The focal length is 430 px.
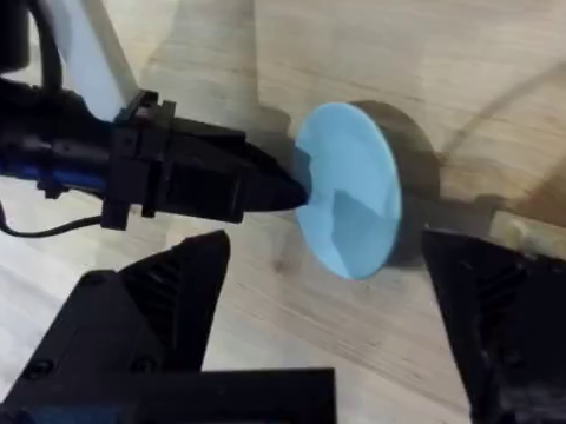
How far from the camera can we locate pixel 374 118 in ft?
0.939

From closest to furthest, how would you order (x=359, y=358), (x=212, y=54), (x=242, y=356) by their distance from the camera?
(x=359, y=358), (x=212, y=54), (x=242, y=356)

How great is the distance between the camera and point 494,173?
0.251 meters

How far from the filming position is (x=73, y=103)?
26.1cm

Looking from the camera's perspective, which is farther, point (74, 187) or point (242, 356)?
point (242, 356)

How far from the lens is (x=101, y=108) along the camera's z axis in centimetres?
24.7

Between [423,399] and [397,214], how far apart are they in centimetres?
15.0

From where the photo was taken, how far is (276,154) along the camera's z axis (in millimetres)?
332

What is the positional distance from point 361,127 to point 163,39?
0.215 metres

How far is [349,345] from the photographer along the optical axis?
0.326 meters

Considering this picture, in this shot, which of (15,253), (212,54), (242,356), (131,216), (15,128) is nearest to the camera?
(15,128)

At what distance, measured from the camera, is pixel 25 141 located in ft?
0.827

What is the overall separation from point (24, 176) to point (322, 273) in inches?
8.00

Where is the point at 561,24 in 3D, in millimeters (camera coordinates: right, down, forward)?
(152, -103, 221)

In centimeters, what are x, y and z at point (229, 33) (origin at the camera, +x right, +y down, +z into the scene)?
(-4.1, -13.9, 33.8)

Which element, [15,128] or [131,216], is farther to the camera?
[131,216]

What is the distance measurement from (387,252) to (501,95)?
11.4 cm

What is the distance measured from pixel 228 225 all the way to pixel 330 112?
143mm

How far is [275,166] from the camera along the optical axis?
0.313 m

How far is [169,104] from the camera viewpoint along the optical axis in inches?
11.45

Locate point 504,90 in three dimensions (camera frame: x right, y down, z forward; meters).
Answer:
(0.129, -0.072, 0.241)

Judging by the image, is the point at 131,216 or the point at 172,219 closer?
the point at 172,219

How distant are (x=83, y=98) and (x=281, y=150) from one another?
134mm
